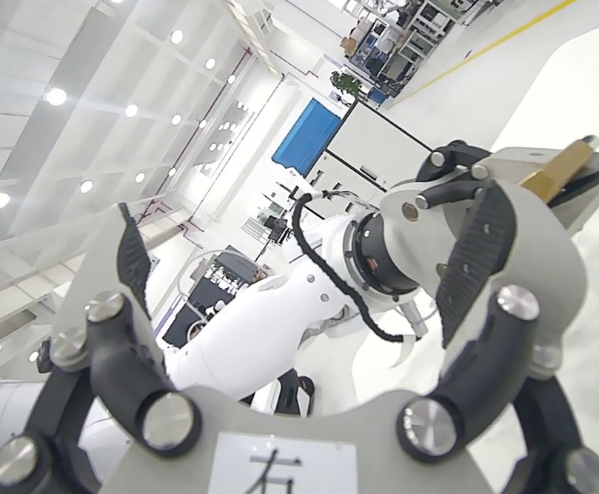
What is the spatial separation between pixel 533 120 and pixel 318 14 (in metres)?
4.91

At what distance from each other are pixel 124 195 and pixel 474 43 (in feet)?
17.27

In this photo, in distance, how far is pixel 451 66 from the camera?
13.515 ft

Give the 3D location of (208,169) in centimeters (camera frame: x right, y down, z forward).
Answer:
(-159.6, -137.2, 607.6)

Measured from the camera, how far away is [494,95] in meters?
2.61

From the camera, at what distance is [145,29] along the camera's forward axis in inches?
141.40

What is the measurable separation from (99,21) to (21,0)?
3.170 feet

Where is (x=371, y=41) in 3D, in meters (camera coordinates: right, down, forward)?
(1.145, -3.178, 5.046)

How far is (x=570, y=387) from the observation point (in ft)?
0.84

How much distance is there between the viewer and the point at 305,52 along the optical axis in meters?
5.47

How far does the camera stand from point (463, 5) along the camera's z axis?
4154 millimetres

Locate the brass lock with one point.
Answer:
(557,169)

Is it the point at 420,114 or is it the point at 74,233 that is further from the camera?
the point at 74,233

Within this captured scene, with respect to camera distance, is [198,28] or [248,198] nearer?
[198,28]

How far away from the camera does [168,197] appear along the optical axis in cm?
617.5

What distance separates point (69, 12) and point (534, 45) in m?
3.80

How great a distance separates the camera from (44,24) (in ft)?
8.16

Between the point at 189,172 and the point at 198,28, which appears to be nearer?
the point at 198,28
